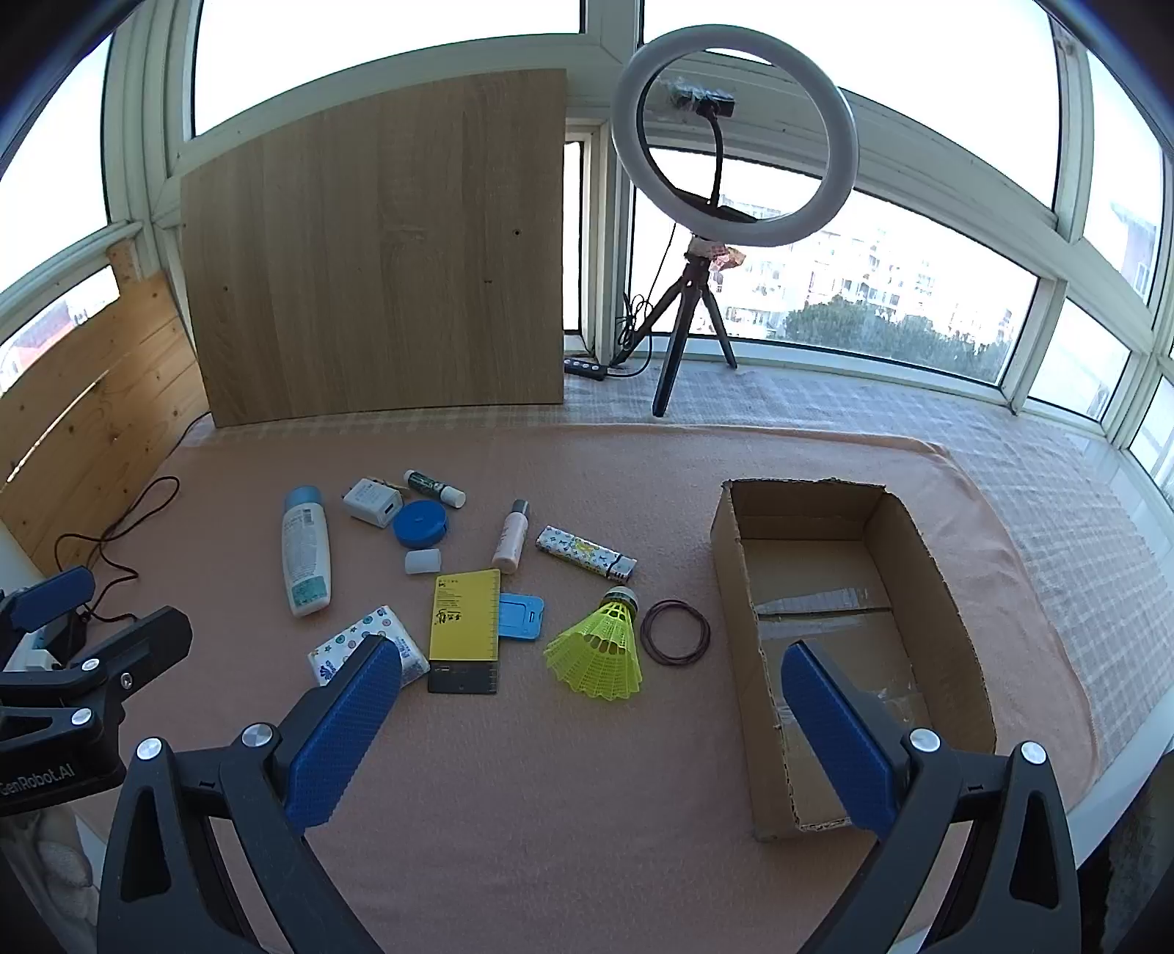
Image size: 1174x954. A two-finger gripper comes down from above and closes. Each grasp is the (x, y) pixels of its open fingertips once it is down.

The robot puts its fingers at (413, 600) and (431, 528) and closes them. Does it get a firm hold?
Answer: No

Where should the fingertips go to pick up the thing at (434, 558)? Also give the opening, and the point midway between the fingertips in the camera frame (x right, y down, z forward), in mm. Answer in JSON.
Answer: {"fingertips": [[389, 570], [460, 559]], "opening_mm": 63, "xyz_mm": [-136, 46, 356]}

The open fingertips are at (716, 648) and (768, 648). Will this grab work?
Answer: Yes

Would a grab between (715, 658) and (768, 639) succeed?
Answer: Yes

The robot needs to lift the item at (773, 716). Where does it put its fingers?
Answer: [[716, 658], [771, 655]]

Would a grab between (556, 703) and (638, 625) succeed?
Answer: No

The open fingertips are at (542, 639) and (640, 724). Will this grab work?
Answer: No

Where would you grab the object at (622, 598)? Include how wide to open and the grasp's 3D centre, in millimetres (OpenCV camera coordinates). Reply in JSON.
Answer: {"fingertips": [[574, 611], [663, 677]], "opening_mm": 77, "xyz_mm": [18, 88, 290]}

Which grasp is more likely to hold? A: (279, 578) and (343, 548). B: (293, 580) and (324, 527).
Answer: A

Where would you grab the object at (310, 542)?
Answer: [[279, 563], [340, 540]]

